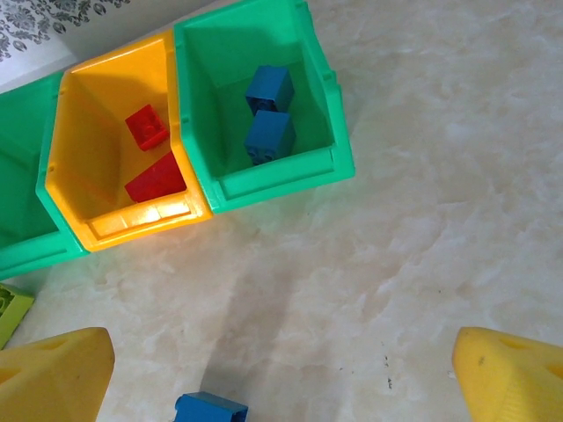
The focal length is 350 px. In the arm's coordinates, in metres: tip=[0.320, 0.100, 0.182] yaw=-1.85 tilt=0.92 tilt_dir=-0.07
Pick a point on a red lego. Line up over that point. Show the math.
Red lego: pixel (149, 132)
Spot straight below the gripper: (348, 365)
Offset right in the image ~ -0.181 m
Offset up in the image ~ 0.223 m
Image right, in the arm's axes = (cos(yaw), sin(yaw)) = (cos(-1.85), sin(-1.85)) = (-0.276, -0.961)
Image up, in the arm's axes = (-sin(yaw), cos(yaw)) = (0.961, -0.276)
Move = offset right * image right + offset up * image up = -0.181 * (-0.276, -0.961) + 0.223 * (0.961, -0.276) = (0.264, 0.112) m
New position = tip + move = (0.320, 0.100) + (0.264, 0.112) = (0.584, 0.212) m
Length of the move = sqrt(0.264**2 + 0.112**2) = 0.287 m
Lined up before moving (within 0.02 m)? 0.287 >= 0.02, so no
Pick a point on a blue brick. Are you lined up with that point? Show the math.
Blue brick: pixel (200, 406)
Spot straight below the gripper: (348, 365)
Offset right in the image ~ -0.096 m
Offset up in the image ~ -0.025 m
Image right, in the arm's axes = (cos(yaw), sin(yaw)) = (cos(-1.85), sin(-1.85)) = (-0.276, -0.961)
Image up, in the arm's axes = (-sin(yaw), cos(yaw)) = (0.961, -0.276)
Move = offset right * image right + offset up * image up = -0.096 * (-0.276, -0.961) + (-0.025) * (0.961, -0.276) = (0.002, 0.099) m
New position = tip + move = (0.320, 0.100) + (0.002, 0.099) = (0.322, 0.199) m
Length of the move = sqrt(0.002**2 + 0.099**2) = 0.099 m
Lined up (within 0.02 m)? 0.099 >= 0.02, so no
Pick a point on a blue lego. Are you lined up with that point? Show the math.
Blue lego: pixel (270, 91)
Spot straight below the gripper: (348, 365)
Offset right in the image ~ -0.046 m
Offset up in the image ~ 0.231 m
Image right, in the arm's axes = (cos(yaw), sin(yaw)) = (cos(-1.85), sin(-1.85)) = (-0.276, -0.961)
Image up, in the arm's axes = (-sin(yaw), cos(yaw)) = (0.961, -0.276)
Move = offset right * image right + offset up * image up = -0.046 * (-0.276, -0.961) + 0.231 * (0.961, -0.276) = (0.235, -0.020) m
New position = tip + move = (0.320, 0.100) + (0.235, -0.020) = (0.555, 0.080) m
Length of the move = sqrt(0.235**2 + (-0.020)**2) = 0.236 m
Lined up (within 0.02 m)? 0.236 >= 0.02, so no
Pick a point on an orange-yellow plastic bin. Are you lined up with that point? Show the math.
Orange-yellow plastic bin: pixel (97, 157)
Spot straight below the gripper: (348, 365)
Offset right in the image ~ -0.224 m
Offset up in the image ~ 0.189 m
Image right, in the arm's axes = (cos(yaw), sin(yaw)) = (cos(-1.85), sin(-1.85)) = (-0.276, -0.961)
Image up, in the arm's axes = (-sin(yaw), cos(yaw)) = (0.961, -0.276)
Move = offset right * image right + offset up * image up = -0.224 * (-0.276, -0.961) + 0.189 * (0.961, -0.276) = (0.243, 0.163) m
New position = tip + move = (0.320, 0.100) + (0.243, 0.163) = (0.563, 0.263) m
Length of the move = sqrt(0.243**2 + 0.163**2) = 0.293 m
Lined up (within 0.02 m)? 0.293 >= 0.02, so no
